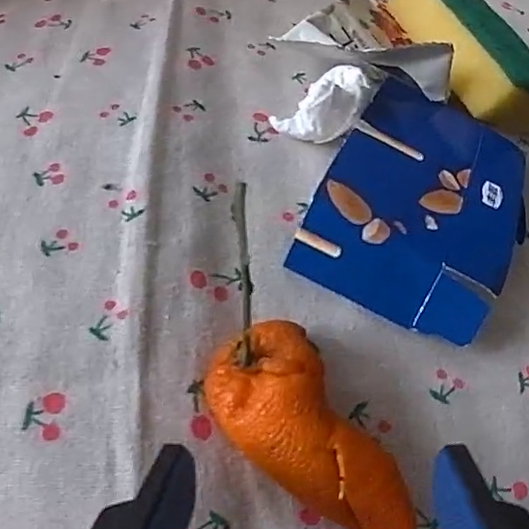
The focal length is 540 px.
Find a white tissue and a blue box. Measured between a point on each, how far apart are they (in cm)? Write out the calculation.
White tissue: pixel (332, 104), depth: about 17.9 cm
Blue box: pixel (404, 234), depth: about 16.6 cm
Offset across the image: about 5.4 cm
Depth offset = 17.9 - 16.6 = 1.3 cm
Total distance = sqrt(offset across the image^2 + depth offset^2) = sqrt(5.4^2 + 1.3^2) = 5.6 cm
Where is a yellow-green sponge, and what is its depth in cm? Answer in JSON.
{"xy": [500, 81], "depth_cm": 19.4}
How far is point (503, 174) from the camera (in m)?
0.196
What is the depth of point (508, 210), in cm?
18.6
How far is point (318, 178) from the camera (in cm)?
19.4
